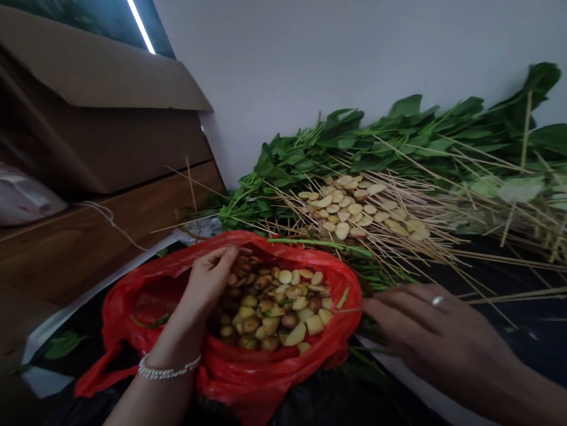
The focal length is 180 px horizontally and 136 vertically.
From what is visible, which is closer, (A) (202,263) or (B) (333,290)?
(A) (202,263)

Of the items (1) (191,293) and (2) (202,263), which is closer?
(1) (191,293)

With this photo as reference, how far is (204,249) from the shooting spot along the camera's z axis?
363mm

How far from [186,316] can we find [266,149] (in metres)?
0.433

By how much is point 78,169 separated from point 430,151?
687mm

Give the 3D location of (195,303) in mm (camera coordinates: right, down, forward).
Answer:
(-108, 146, 222)

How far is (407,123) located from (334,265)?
1.355 feet

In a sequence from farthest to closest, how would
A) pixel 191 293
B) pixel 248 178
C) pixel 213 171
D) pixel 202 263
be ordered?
1. pixel 213 171
2. pixel 248 178
3. pixel 202 263
4. pixel 191 293

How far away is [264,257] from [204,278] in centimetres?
17.7

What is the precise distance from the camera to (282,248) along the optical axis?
1.141 feet

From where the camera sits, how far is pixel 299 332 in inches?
10.10

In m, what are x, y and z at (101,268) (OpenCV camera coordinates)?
(-0.369, 0.150, 0.370)

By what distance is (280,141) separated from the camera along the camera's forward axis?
1.529 ft

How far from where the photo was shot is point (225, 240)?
14.75 inches

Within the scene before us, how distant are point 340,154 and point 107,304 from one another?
0.567 m

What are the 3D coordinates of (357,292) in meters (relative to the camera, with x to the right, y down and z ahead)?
(0.103, 0.148, 0.256)

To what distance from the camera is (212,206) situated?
616 mm

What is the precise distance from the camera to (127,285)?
0.282 meters

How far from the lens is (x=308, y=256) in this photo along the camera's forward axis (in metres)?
0.318

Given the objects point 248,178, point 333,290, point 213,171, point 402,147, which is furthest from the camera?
point 213,171

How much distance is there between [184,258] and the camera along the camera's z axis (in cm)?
33.9

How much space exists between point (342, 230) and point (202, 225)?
386 millimetres
